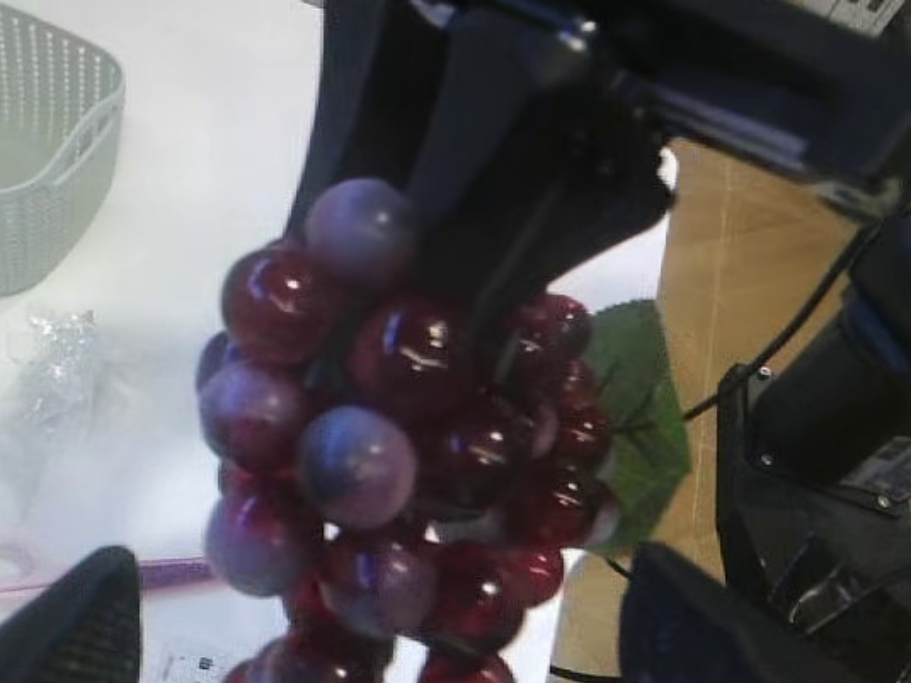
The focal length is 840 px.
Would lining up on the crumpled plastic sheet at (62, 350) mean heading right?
No.
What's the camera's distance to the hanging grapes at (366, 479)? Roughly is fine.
Somewhere near 115 mm.
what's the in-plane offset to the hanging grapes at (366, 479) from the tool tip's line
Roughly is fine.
Shift it 2 mm left and 19 mm up.
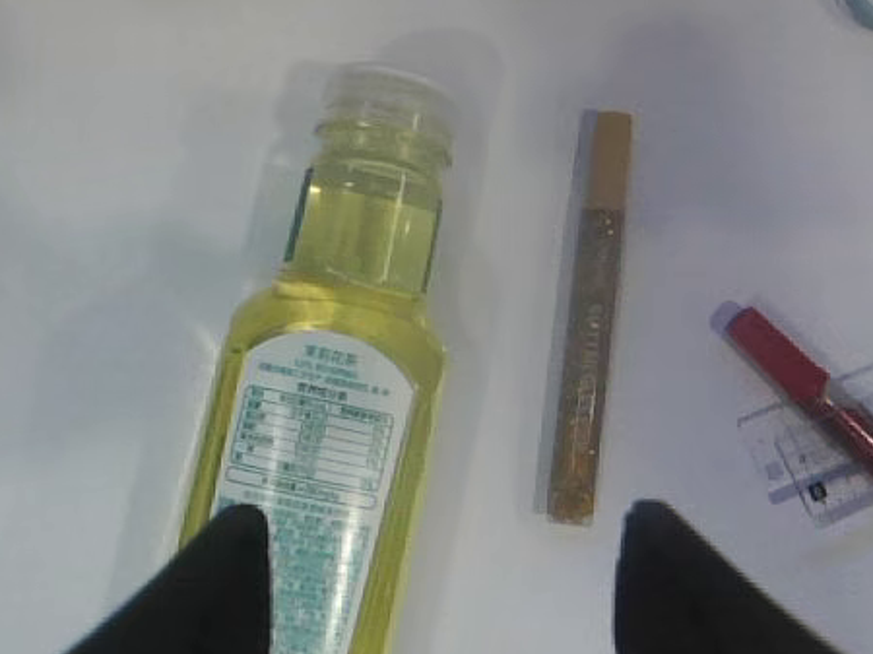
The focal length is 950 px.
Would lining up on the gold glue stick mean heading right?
Yes.
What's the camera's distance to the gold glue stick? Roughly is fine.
Somewhere near 297 mm.
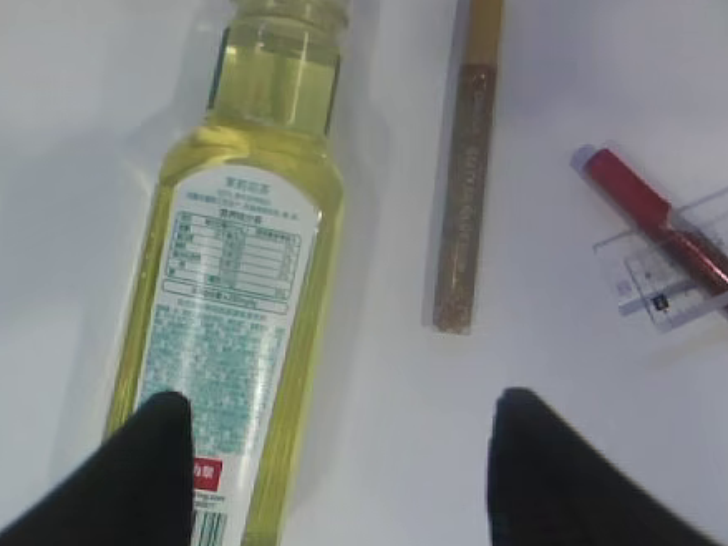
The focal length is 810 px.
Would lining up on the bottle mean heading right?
No.
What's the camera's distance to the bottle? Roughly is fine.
Somewhere near 239 mm.
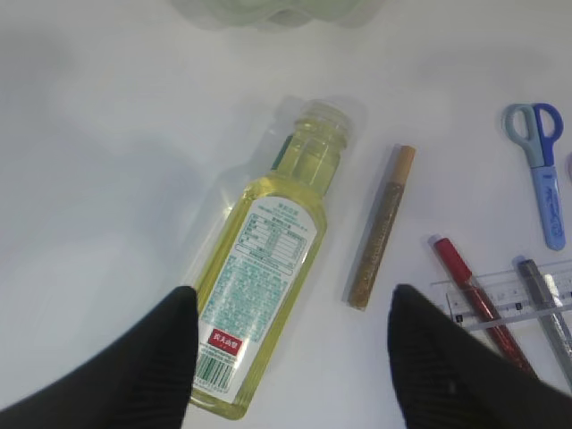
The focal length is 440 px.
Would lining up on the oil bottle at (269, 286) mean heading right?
No.
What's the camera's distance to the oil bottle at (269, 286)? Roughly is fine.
Somewhere near 257 mm.
